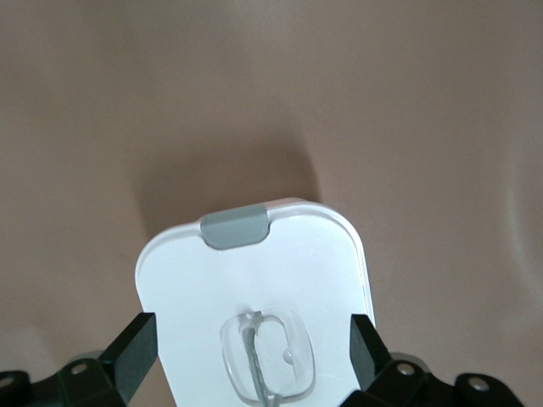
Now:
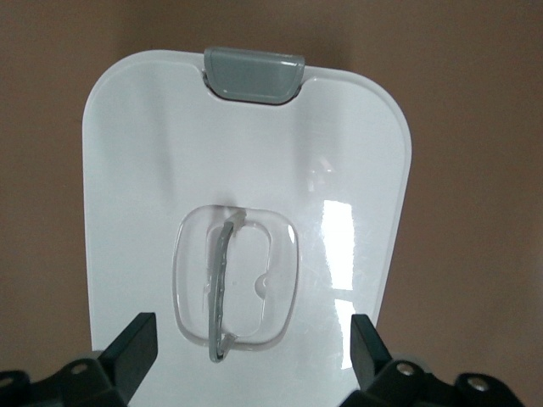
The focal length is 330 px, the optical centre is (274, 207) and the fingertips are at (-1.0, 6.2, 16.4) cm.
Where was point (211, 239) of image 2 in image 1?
[243, 335]
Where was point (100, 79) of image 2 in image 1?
[139, 261]
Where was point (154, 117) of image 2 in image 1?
[181, 274]
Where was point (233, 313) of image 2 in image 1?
[274, 379]
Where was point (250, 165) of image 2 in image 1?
[253, 284]
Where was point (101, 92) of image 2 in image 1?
[143, 272]
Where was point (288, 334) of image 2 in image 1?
[318, 382]
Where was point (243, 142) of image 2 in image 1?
[243, 271]
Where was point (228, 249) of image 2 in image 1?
[256, 339]
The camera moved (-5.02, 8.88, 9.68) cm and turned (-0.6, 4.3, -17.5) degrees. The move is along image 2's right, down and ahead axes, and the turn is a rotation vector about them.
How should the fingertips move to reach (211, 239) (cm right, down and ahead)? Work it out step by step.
Match in image 1: (243, 335)
Lens distortion: small
Corrected for the turn = (243, 335) rotated by (0.6, -4.3, 17.5) degrees = (181, 314)
Shift in y = 314 - 239 = 75 px
Pixels from centre = 314 - 207 = 107 px
Depth = (focal length * move down - pixels from centre * move ahead) / shift = (330 * 8.88 - 107 * 9.68) / 75 = (2930.4 - 1035.76) / 75 = 1894.64 / 75 = 25.3 cm
Right of the camera = (x - centre x) * depth / focal length = (211 - 274) * 25.3 / 330 = -4.8 cm
Down from the camera = (y - centre y) * depth / focal length = (239 - 207) * 25.3 / 330 = 2.5 cm
Offset = (right, down, depth) - fingertips = (-4.8, 2.5, 25.3) - (-1.0, 6.2, 16.4) = (-3.8, -3.7, 8.9) cm
Would closing now pinch that exact spot? no
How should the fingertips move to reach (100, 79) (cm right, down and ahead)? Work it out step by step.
Match in image 1: (139, 261)
Lens distortion: small
Corrected for the turn = (139, 261) rotated by (0.6, -4.3, 17.5) degrees = (100, 211)
Shift in y = 211 - 79 = 132 px
Pixels from centre = 211 - 207 = 4 px
Depth = (focal length * move down - pixels from centre * move ahead) / shift = (330 * 8.88 - 4 * 9.68) / 132 = (2930.4 - 38.72) / 132 = 2891.68 / 132 = 21.9 cm
Right of the camera ≈ -11.7 cm
Down from the camera ≈ -8.6 cm
Offset = (right, down, depth) - fingertips = (-11.7, -8.6, 21.9) - (-1.0, 6.2, 16.4) = (-10.7, -14.8, 5.5) cm
Would closing now pinch that exact spot? no
